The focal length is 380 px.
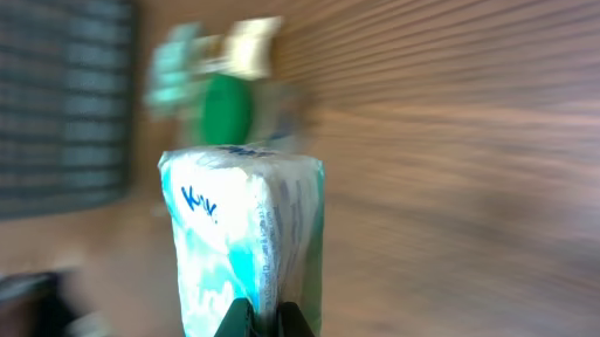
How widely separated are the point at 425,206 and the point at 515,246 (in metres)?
0.06

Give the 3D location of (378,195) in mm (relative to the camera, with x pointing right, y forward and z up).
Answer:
(59, 292, -21)

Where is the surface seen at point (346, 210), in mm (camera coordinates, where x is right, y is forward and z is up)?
(38, 312, -34)

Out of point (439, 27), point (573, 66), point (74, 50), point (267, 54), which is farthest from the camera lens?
point (74, 50)

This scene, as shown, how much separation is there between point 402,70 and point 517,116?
8.5 centimetres

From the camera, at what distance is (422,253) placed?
26.6 centimetres

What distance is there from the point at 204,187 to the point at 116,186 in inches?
21.50

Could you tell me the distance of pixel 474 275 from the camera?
0.24 m

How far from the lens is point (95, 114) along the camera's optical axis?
0.53 metres

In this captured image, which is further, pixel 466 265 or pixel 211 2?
pixel 211 2

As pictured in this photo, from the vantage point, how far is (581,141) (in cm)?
20.9

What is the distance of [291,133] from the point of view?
0.32m

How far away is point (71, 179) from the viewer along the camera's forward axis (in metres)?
0.52

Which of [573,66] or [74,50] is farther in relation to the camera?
[74,50]

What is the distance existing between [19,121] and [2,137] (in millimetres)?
28

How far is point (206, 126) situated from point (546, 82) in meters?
0.23

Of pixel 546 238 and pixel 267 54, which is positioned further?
pixel 267 54

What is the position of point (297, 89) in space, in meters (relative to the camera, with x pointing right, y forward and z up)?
(-0.003, 0.349, 0.072)

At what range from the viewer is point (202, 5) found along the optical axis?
47.9 centimetres

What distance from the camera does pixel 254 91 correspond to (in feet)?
0.96

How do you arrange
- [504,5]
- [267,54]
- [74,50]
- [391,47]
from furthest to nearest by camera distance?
[74,50] → [267,54] → [391,47] → [504,5]

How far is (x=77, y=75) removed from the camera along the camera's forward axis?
0.51 meters

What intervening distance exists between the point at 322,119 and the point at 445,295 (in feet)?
0.55
